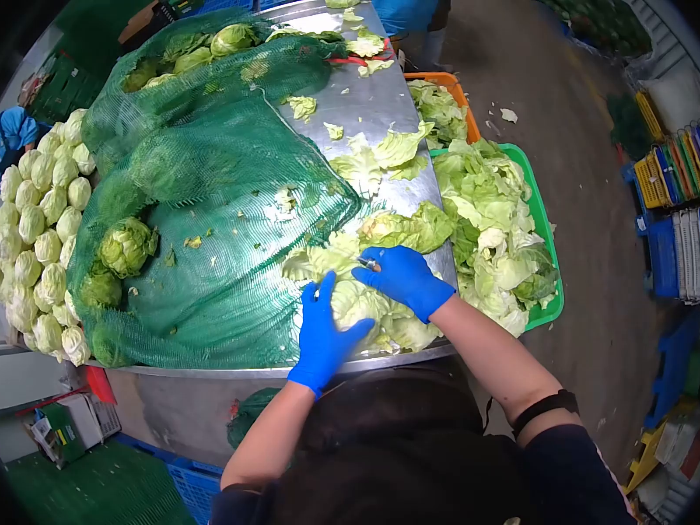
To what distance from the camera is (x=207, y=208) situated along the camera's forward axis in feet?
1.809

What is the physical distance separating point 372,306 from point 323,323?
3.21 inches

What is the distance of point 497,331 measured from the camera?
11.76 inches

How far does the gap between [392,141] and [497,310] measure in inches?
19.46

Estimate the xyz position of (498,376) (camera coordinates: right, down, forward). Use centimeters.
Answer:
(18.5, 14.3, 27.8)

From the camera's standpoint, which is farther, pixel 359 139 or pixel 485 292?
pixel 485 292

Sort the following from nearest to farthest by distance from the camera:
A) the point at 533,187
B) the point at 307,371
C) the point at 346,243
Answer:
the point at 307,371
the point at 346,243
the point at 533,187

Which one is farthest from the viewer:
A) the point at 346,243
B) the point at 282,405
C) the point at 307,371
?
the point at 346,243

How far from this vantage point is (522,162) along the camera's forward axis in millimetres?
764

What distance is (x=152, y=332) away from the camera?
1.522ft

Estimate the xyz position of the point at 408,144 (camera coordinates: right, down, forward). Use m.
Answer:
(0.118, -0.240, 0.503)

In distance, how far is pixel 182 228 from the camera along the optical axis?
55.2 centimetres

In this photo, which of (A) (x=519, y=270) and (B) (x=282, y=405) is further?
(A) (x=519, y=270)

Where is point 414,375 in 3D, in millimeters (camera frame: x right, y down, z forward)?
(105, 185, 407)

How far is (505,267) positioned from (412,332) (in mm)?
419

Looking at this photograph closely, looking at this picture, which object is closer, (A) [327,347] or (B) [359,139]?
(A) [327,347]

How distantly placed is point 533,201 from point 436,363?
701 millimetres

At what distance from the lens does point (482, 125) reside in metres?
1.494

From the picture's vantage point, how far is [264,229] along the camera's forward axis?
1.775 feet

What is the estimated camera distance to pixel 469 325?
0.314 meters

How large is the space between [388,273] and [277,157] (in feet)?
1.113

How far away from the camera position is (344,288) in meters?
0.409

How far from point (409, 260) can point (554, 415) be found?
281mm
